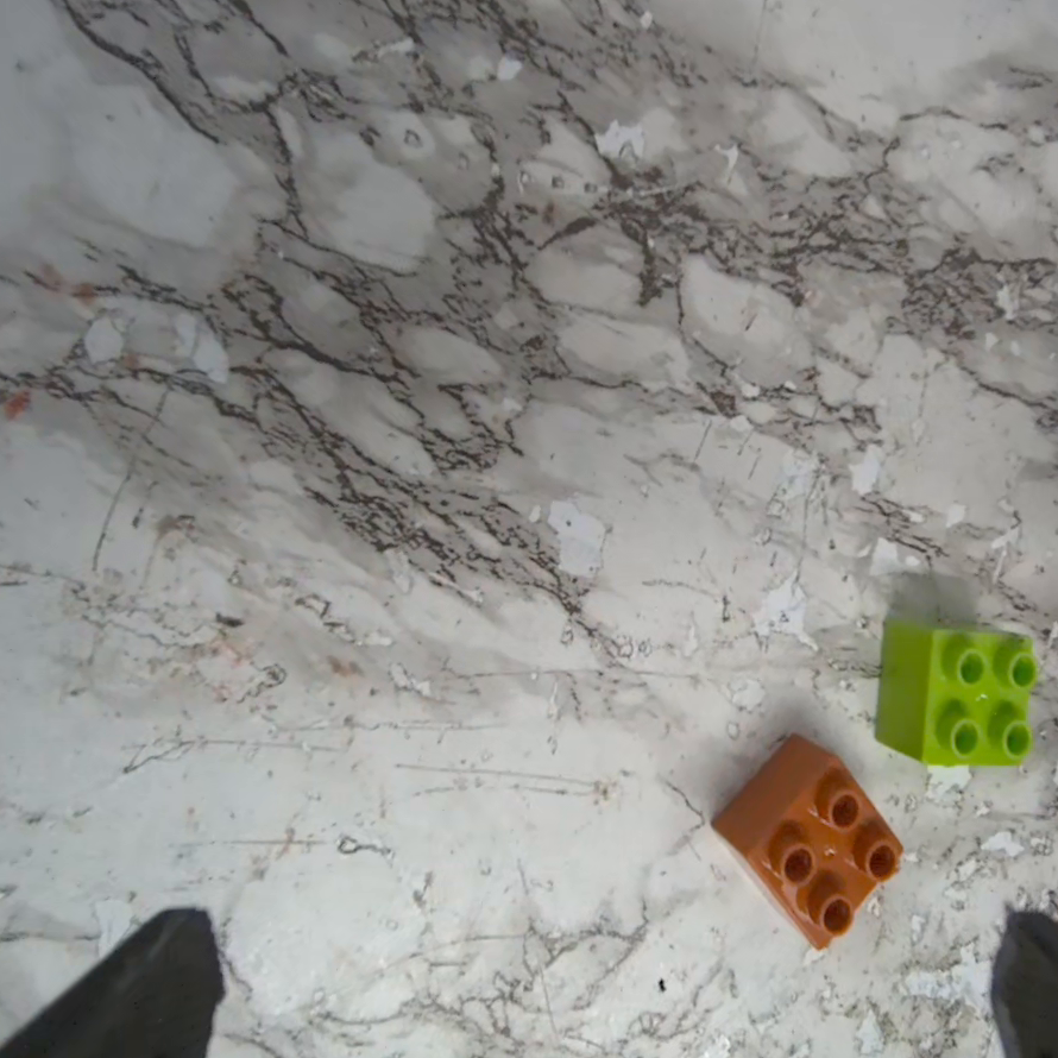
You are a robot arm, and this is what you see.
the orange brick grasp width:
0.03 m
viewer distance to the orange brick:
0.19 m
